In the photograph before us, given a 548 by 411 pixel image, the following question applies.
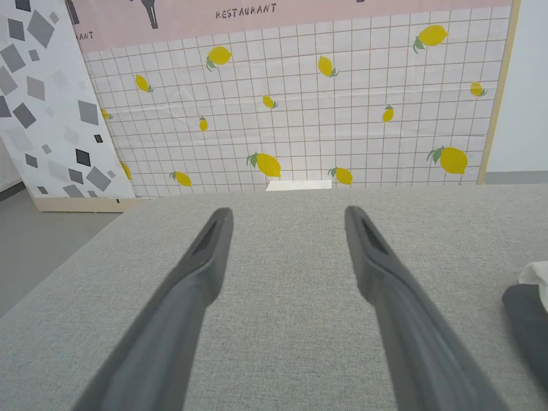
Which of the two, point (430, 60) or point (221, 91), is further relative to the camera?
point (221, 91)

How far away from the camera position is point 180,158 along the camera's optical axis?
1.046m

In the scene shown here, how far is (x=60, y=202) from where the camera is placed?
1276 mm

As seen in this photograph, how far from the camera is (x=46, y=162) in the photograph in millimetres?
1167

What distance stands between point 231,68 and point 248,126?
18.3 centimetres

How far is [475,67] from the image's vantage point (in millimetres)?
739

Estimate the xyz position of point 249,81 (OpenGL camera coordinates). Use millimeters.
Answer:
(-77, 378, -868)

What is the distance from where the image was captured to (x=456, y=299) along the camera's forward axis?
23.0 cm

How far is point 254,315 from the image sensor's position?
249mm

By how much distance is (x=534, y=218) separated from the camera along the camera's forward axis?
311 millimetres

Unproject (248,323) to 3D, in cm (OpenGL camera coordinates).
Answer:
(-2.2, -9.8, -24.3)

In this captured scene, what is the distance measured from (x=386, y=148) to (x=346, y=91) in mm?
217

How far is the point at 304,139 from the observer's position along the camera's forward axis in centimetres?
92.9

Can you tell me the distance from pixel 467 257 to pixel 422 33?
707 mm

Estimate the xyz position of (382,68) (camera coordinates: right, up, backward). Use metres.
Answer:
(0.301, 0.384, -0.785)

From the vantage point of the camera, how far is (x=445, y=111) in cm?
80.9

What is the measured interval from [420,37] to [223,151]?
0.675m

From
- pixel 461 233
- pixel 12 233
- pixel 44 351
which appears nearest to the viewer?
pixel 44 351

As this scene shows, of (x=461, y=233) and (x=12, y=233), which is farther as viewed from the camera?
(x=12, y=233)

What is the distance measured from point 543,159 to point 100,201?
1742 mm

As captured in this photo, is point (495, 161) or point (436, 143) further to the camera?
point (495, 161)

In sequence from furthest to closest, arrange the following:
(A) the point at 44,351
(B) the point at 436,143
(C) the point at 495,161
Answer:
(C) the point at 495,161
(B) the point at 436,143
(A) the point at 44,351

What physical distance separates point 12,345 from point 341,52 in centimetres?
87.6
